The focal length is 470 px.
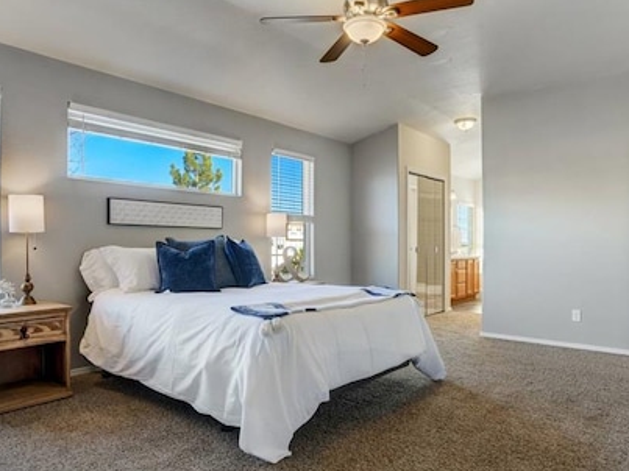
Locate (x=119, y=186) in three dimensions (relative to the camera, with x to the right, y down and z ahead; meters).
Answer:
(-1.75, -0.44, 4.12)

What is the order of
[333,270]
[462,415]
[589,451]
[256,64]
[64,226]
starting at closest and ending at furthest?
[589,451], [462,415], [64,226], [256,64], [333,270]

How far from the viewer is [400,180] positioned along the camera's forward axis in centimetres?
643

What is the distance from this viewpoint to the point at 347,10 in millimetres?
2961

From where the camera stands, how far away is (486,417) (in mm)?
2982

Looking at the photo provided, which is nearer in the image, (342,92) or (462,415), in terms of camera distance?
(462,415)

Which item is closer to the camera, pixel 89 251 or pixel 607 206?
pixel 89 251

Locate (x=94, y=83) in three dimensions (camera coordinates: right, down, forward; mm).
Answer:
(-1893, -1306, 3938)

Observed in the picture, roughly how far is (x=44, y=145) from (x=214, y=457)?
9.06 ft

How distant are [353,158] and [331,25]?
309 cm

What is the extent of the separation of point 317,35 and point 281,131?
179 cm

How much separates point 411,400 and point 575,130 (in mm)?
3492

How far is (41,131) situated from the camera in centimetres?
359

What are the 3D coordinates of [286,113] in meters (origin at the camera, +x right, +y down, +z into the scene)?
(-0.34, -1.43, 5.52)

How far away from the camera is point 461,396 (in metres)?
3.37

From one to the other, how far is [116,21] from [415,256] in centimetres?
480

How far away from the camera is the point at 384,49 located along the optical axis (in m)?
4.42

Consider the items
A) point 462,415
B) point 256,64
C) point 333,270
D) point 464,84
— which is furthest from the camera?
point 333,270

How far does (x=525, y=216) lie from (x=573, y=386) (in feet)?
7.15

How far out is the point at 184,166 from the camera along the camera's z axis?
4.70m

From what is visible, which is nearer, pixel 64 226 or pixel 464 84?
pixel 64 226

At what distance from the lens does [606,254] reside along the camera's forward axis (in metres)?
4.88

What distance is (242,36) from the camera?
13.0 feet
